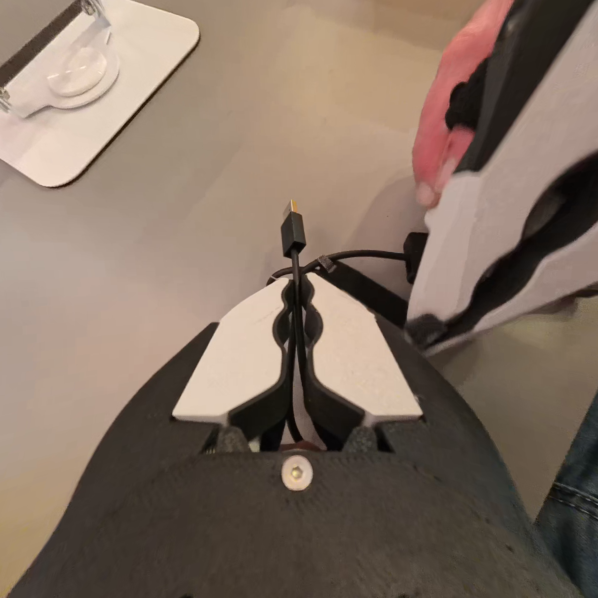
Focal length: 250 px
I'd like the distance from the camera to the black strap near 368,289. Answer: Looks like 6.7 inches.
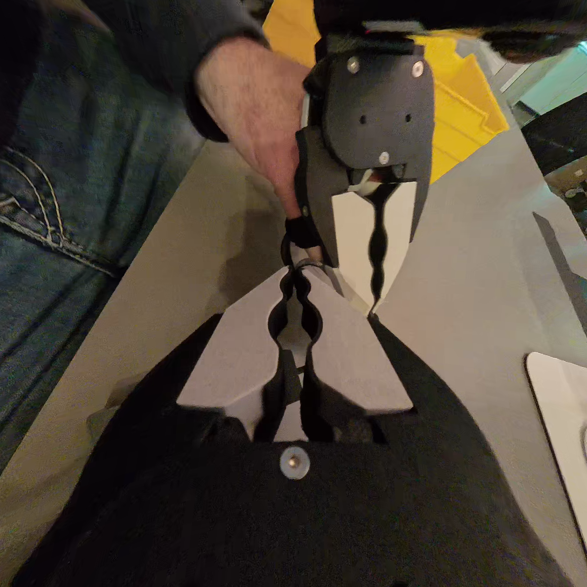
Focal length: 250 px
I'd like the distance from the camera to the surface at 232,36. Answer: Looks like 5.5 inches.
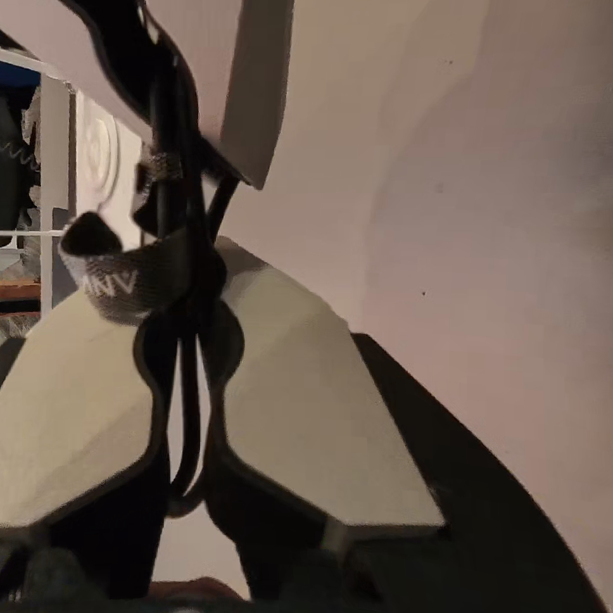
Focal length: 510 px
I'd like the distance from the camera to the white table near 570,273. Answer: Looks like 6.6 inches.
